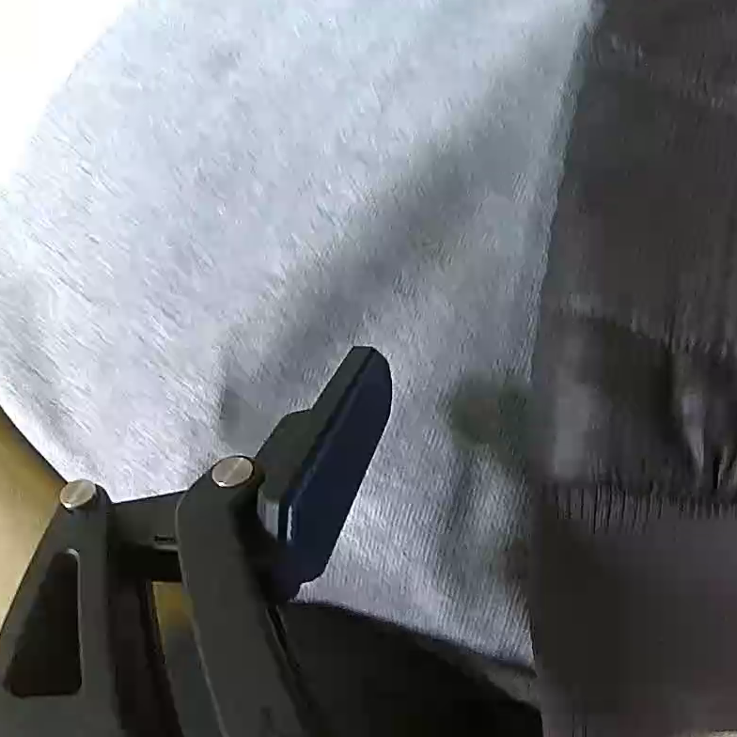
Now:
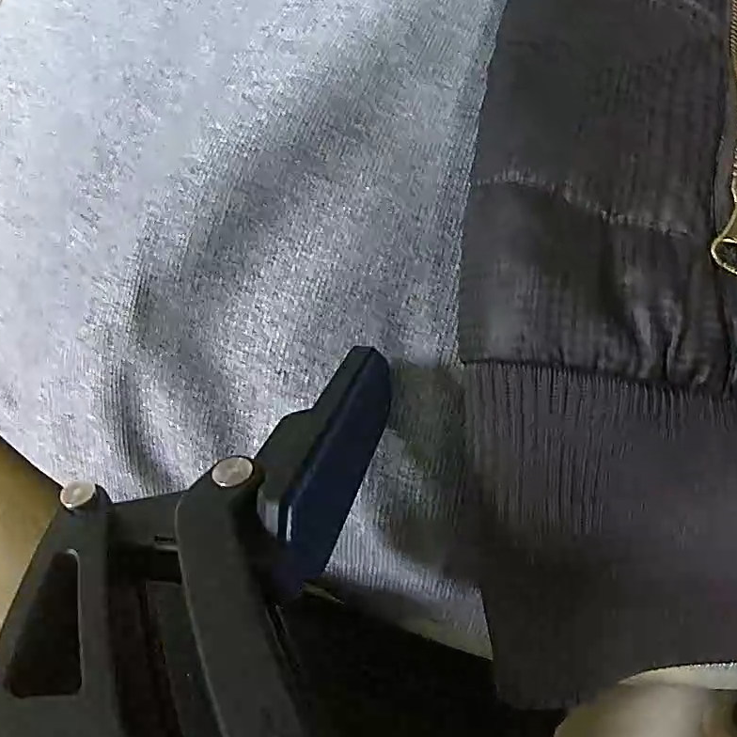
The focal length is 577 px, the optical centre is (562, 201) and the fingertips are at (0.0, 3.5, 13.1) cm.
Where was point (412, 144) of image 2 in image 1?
[484, 259]
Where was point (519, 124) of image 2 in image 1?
[588, 248]
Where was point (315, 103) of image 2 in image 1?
[388, 217]
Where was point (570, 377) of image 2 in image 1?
[627, 497]
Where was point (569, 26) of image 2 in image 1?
[636, 136]
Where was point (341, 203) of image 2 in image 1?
[417, 318]
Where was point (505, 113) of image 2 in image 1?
[574, 236]
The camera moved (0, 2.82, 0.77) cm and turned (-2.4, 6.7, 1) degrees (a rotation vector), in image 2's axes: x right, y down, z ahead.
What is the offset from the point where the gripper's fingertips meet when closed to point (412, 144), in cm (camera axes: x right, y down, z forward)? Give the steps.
Same point in image 1: (484, 259)
Lens distortion: small
Without the rotation = (484, 259) rotated by (2.4, -6.7, -1) degrees = (415, 238)
Shift in y = 238 − 144 = 94 px
Pixels from centre = 238 − 201 = 37 px
Depth = (focal length × move down − pixels from centre × move ahead) ÷ shift = (577 × 2.82 − 37 × 0.77) ÷ 94 = (1627.14 − 28.49) ÷ 94 = 1598.65 ÷ 94 = 17.0 cm
Right of the camera ≈ -4.6 cm
Down from the camera ≈ -1.7 cm
From the fingertips = (right, down, depth) − fingertips = (-4.6, -1.7, 17.0) − (0.0, 3.5, 13.1) = (-4.6, -5.2, 3.9) cm
Between the fingers? no
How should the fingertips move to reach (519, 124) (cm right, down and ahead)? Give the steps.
Same point in image 1: (588, 248)
Lens distortion: small
Without the rotation = (588, 248) rotated by (2.4, -6.7, -1) degrees = (521, 224)
Shift in y = 224 − 124 = 100 px
Pixels from centre = 224 − 201 = 23 px
Depth = (focal length × move down − pixels from centre × move ahead) ÷ shift = (577 × 2.82 − 23 × 0.77) ÷ 100 = (1627.14 − 17.71) ÷ 100 = 1609.43 ÷ 100 = 16.1 cm
Right of the camera = (x − centre x) × depth ÷ focal length = (519 − 562) × 16.1 ÷ 577 = -1.2 cm
Down from the camera = (y − centre y) × depth ÷ focal length = (124 − 201) × 16.1 ÷ 577 = -2.1 cm
From the fingertips = (right, down, depth) − fingertips = (-1.2, -2.1, 16.1) − (0.0, 3.5, 13.1) = (-1.2, -5.6, 3.0) cm
Between the fingers? no
